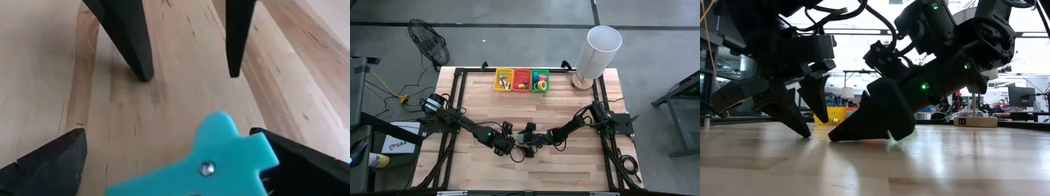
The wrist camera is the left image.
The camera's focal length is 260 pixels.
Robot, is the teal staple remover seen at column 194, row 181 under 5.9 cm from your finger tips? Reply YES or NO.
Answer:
YES.
